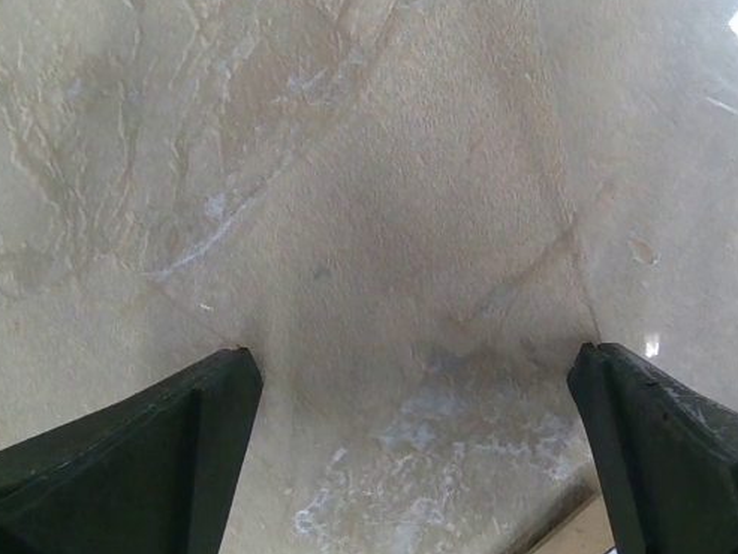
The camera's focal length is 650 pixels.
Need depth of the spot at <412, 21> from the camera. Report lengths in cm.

13.1

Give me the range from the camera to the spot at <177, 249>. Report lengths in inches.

5.9

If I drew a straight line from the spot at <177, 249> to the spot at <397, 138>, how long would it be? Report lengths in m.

0.055

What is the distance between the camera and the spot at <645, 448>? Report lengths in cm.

10.9

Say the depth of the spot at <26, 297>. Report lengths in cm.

15.8

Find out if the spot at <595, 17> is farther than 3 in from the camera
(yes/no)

Yes

